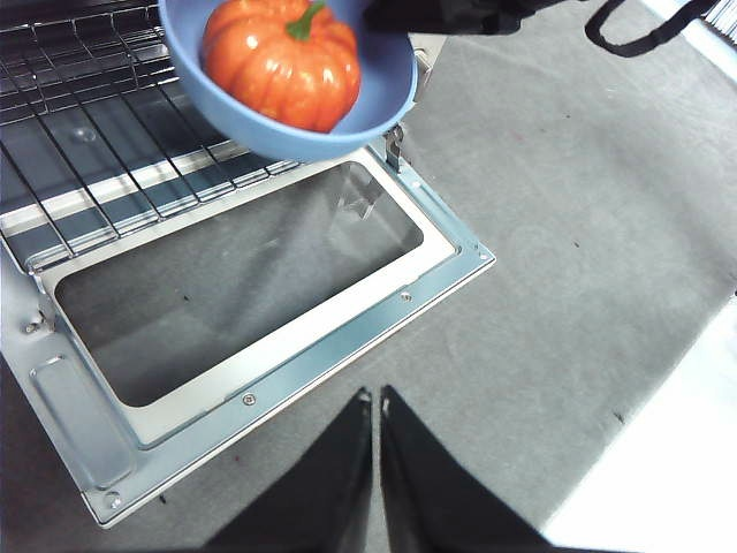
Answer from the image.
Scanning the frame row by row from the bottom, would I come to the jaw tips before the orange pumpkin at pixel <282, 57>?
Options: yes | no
yes
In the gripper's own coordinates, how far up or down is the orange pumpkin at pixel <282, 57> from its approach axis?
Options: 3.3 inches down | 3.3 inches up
3.3 inches up
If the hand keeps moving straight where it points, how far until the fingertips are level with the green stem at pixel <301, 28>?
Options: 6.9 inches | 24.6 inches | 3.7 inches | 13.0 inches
6.9 inches
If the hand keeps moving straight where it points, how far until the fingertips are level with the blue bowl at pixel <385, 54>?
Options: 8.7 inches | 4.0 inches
8.7 inches
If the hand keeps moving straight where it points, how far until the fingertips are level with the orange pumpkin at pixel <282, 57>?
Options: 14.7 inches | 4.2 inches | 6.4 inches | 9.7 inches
6.4 inches
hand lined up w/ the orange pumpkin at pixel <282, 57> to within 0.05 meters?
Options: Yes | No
No
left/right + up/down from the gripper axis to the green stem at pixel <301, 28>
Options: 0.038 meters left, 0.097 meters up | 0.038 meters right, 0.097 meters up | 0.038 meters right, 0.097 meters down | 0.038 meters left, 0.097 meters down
0.038 meters left, 0.097 meters up
